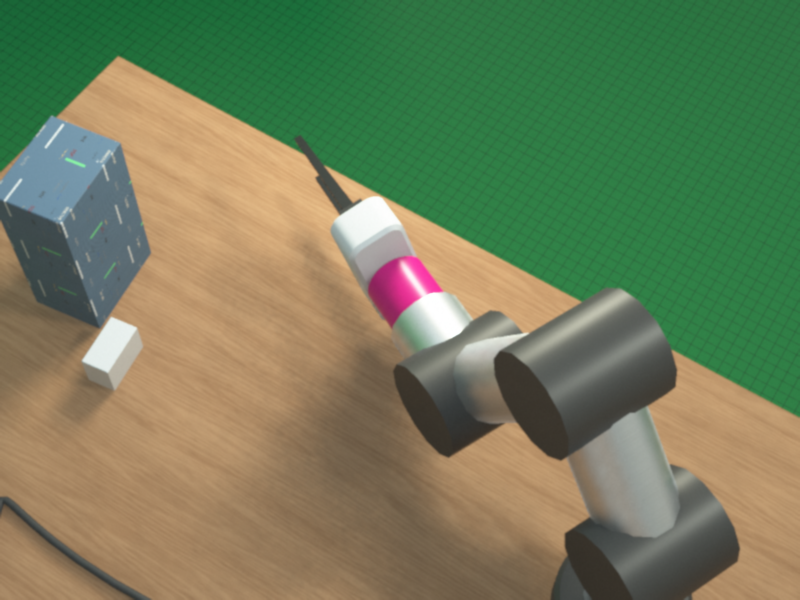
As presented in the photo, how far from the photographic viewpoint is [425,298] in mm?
991

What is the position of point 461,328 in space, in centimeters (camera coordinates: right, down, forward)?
(4.8, 2.2, 97.4)

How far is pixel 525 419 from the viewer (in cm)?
84.0

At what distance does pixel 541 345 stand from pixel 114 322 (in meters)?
0.446

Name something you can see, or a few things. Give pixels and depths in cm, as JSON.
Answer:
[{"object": "block", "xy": [112, 353], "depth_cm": 107.7}]

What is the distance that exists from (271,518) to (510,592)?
0.670 ft

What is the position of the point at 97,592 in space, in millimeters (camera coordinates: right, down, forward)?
(-241, 233, 1004)

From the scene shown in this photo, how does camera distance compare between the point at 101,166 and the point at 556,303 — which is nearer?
the point at 101,166

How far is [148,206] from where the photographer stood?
119.9 cm

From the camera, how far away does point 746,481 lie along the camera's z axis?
1062 millimetres

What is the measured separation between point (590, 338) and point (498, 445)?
295 mm

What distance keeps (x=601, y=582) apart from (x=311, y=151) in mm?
447

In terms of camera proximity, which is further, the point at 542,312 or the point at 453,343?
the point at 542,312

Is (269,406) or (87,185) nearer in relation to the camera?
(87,185)

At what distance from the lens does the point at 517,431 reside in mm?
1083

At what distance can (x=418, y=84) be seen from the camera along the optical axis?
222.8 centimetres

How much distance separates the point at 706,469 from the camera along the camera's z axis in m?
1.067

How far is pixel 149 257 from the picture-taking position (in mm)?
1169
